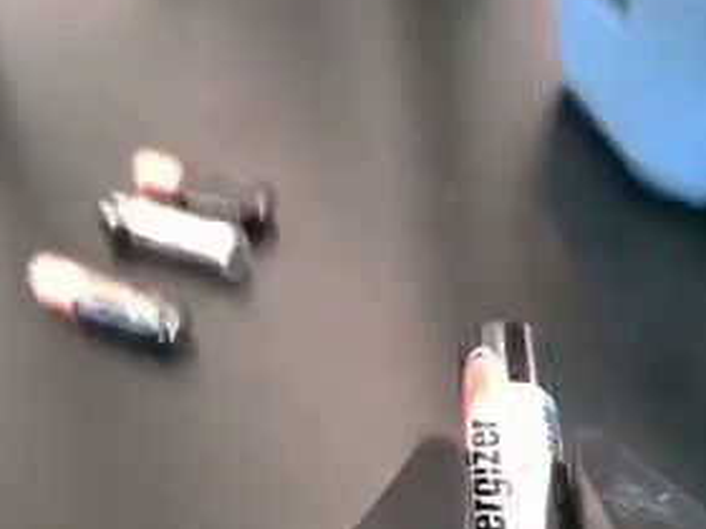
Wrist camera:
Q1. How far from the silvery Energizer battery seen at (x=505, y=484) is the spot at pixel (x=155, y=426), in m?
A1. Just about 0.152 m.

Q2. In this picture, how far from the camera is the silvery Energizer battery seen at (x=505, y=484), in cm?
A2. Its depth is about 9.3 cm.

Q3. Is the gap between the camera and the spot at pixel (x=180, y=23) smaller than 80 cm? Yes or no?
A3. Yes

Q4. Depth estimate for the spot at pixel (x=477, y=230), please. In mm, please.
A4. Roughly 288 mm from the viewpoint.

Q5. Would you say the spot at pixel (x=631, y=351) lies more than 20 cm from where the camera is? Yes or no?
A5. Yes

